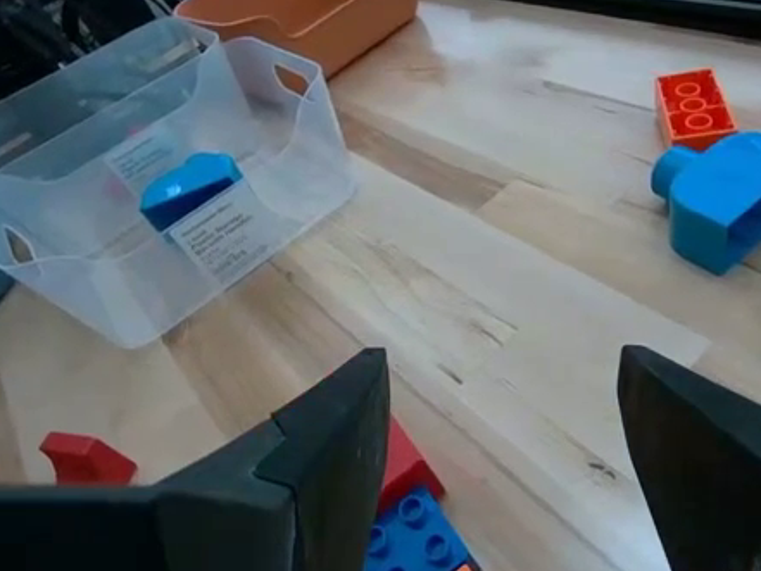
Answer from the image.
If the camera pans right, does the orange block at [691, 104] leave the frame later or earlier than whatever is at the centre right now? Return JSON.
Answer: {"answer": "later"}
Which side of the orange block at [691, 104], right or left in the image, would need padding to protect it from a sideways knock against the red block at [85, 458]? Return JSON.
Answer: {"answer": "left"}
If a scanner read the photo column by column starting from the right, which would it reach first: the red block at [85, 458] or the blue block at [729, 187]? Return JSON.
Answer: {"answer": "the blue block"}
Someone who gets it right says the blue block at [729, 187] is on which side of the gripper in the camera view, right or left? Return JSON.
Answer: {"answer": "right"}
